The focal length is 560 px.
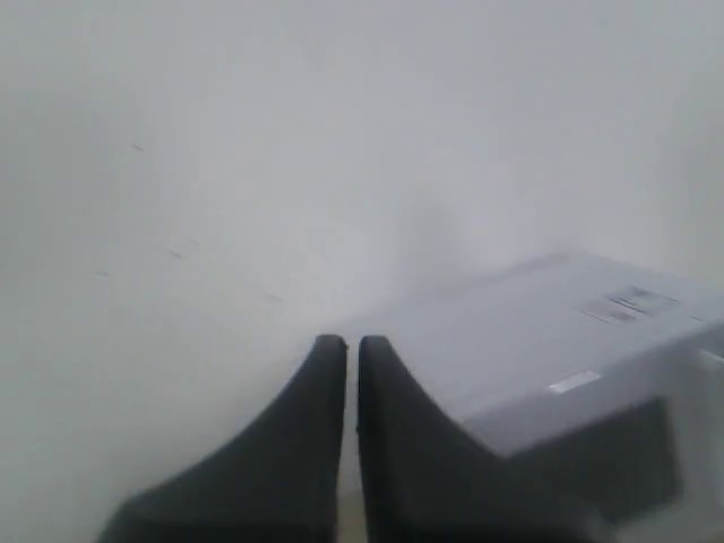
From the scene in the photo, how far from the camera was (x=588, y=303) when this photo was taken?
69.5cm

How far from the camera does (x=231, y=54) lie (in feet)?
2.24

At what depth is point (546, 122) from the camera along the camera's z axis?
32.33 inches

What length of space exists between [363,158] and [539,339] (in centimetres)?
32.0

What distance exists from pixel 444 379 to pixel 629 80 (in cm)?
56.7

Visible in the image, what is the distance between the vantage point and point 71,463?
719 millimetres

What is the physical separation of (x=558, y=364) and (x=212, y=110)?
495mm

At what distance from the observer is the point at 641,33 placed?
0.84 metres

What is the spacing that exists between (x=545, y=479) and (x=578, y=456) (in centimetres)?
4.0

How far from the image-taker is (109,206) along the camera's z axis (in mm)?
678

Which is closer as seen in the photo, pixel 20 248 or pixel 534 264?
pixel 20 248

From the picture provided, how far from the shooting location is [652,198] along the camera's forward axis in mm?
897

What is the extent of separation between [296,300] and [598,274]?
42.2cm

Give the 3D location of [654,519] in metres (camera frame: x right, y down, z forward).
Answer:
(0.313, 0.290, 0.597)

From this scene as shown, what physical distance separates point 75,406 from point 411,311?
45.6 centimetres

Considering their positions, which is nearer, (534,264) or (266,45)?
(266,45)

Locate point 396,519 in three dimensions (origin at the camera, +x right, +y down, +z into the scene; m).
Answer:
(0.003, 0.025, 0.051)

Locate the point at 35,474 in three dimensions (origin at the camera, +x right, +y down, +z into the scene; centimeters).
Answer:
(-40.9, 28.8, 71.0)

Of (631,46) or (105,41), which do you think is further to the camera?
(631,46)

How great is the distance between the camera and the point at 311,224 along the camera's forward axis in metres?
0.74

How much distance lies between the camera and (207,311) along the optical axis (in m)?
0.73
